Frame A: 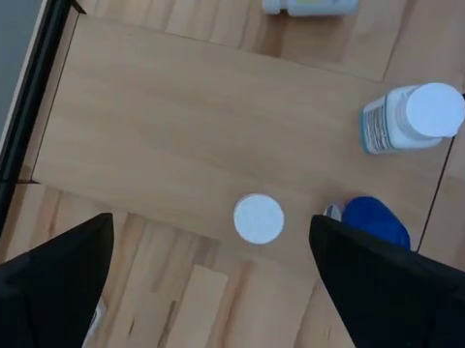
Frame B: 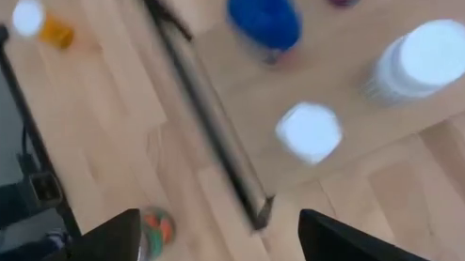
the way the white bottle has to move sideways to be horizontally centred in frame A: left.
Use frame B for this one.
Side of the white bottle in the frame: right.
